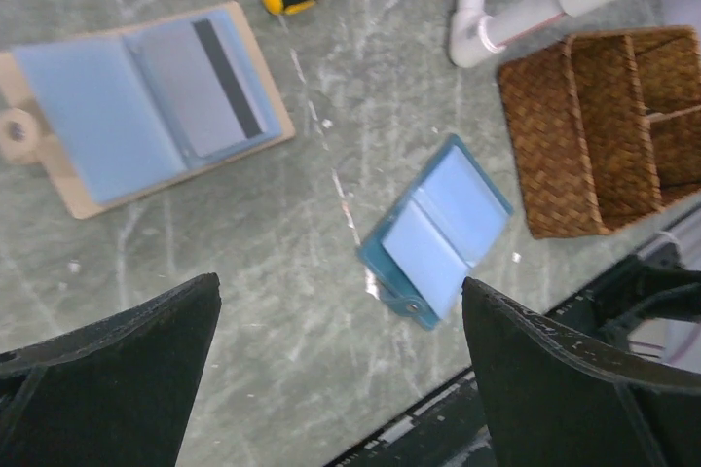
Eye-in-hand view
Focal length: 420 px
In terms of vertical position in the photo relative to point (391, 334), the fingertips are further up.
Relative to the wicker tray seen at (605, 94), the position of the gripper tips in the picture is lower.
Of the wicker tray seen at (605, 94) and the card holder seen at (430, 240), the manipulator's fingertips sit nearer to the card holder.
